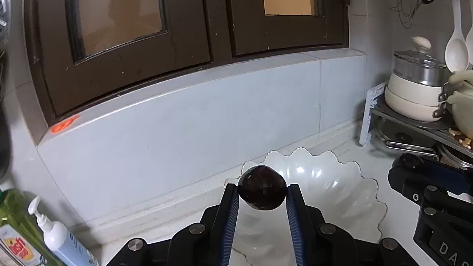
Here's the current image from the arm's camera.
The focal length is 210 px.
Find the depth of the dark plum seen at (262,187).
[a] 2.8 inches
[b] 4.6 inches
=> [b]
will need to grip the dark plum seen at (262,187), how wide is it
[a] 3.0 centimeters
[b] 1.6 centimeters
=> [a]
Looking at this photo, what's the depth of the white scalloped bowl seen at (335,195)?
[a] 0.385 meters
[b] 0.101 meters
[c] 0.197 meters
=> [a]
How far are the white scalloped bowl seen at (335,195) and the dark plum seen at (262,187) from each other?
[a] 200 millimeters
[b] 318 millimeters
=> [b]
